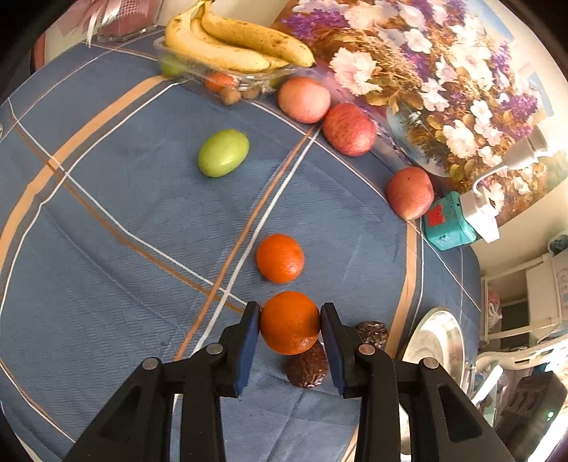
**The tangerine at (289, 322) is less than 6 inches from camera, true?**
yes

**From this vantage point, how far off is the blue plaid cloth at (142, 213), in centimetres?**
14.8 centimetres

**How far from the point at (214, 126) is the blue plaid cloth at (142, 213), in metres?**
0.124 metres

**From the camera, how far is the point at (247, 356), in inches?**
3.3 inches

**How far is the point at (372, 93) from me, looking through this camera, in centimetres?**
24.7 centimetres

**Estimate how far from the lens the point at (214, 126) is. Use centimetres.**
20.1 centimetres

